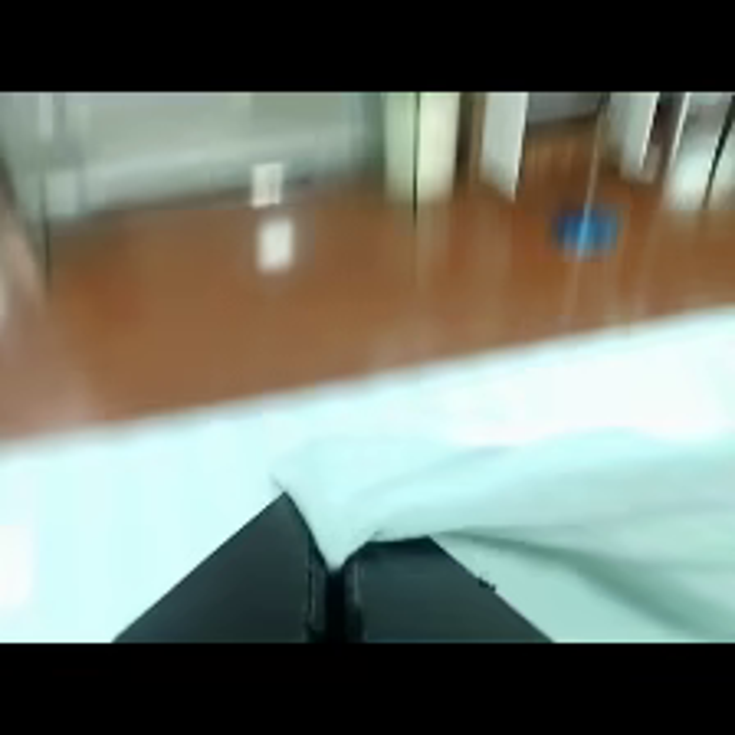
- Find which of the spot at column 579, row 159 and the spot at column 57, row 572 lies farther from the camera.
- The spot at column 579, row 159.
- How long would a straight line from the spot at column 47, row 237 to the spot at column 211, row 251 be?
- 38 cm.
- What distance separates the spot at column 520, row 267 from the camera?
- 166 cm.
- How much greater is the camera distance to the spot at column 605, row 162 than to the spot at column 47, row 237?
- 30 cm.
- Depth to the spot at column 428, row 290, please.
- 159 cm.
- What depth would a depth sensor at the camera report for the spot at column 211, row 251?
- 168 cm.
- Distance between the spot at column 605, row 162 and the spot at column 428, row 290 please
- 79 cm.
- I want to know how far the spot at column 57, row 572 is from the spot at column 579, row 159.
- 171 cm.
